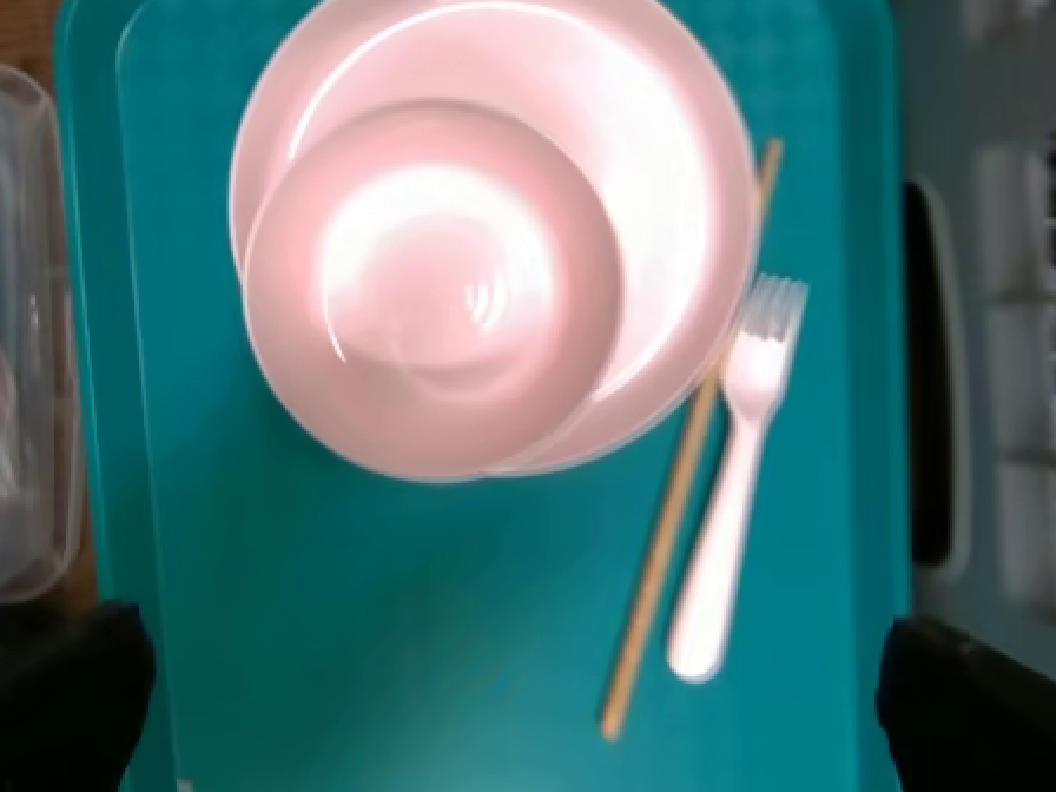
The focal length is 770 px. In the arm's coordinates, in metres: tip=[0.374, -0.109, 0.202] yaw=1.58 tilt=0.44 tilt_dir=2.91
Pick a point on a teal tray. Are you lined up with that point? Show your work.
Teal tray: pixel (387, 616)
Spot straight below the gripper: (459, 459)
Gap right in the picture ≈ -0.026 m
Gap up in the picture ≈ -0.065 m
Picture right, in the arm's axes = (cos(yaw), sin(yaw)) = (cos(1.58), sin(1.58)) = (-0.009, 1.000)
Picture up, in the arm's axes = (-sin(yaw), cos(yaw)) = (-1.000, -0.009)
Move = gap right · picture right + gap up · picture up = -0.026 · (-0.009, 1.000) + (-0.065) · (-1.000, -0.009) = (0.065, -0.025) m
New position = tip + move = (0.374, -0.109) + (0.065, -0.025) = (0.439, -0.134) m
Length of the move = √(0.065² + (-0.025)²) = 0.070 m
Lined up (within 0.02 m)? 0.070 ≥ 0.02, so no
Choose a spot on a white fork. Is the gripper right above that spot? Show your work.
White fork: pixel (755, 378)
Spot straight below the gripper: (459, 459)
Gap right in the picture ≈ 0.113 m
Gap up in the picture ≈ 0.027 m
Picture right, in the arm's axes = (cos(yaw), sin(yaw)) = (cos(1.58), sin(1.58)) = (-0.009, 1.000)
Picture up, in the arm's axes = (-sin(yaw), cos(yaw)) = (-1.000, -0.009)
Move = gap right · picture right + gap up · picture up = 0.113 · (-0.009, 1.000) + 0.027 · (-1.000, -0.009) = (-0.028, 0.113) m
New position = tip + move = (0.374, -0.109) + (-0.028, 0.113) = (0.346, 0.004) m
Length of the move = √((-0.028)² + 0.113²) = 0.116 m
Lined up (within 0.02 m)? 0.116 ≥ 0.02, so no
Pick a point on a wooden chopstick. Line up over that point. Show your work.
Wooden chopstick: pixel (701, 408)
Spot straight below the gripper: (459, 459)
Gap right in the picture ≈ 0.093 m
Gap up in the picture ≈ 0.015 m
Picture right, in the arm's axes = (cos(yaw), sin(yaw)) = (cos(1.58), sin(1.58)) = (-0.009, 1.000)
Picture up, in the arm's axes = (-sin(yaw), cos(yaw)) = (-1.000, -0.009)
Move = gap right · picture right + gap up · picture up = 0.093 · (-0.009, 1.000) + 0.015 · (-1.000, -0.009) = (-0.016, 0.093) m
New position = tip + move = (0.374, -0.109) + (-0.016, 0.093) = (0.358, -0.016) m
Length of the move = √((-0.016)² + 0.093²) = 0.094 m
Lined up before moving (within 0.02 m)? 0.094 ≥ 0.02, so no
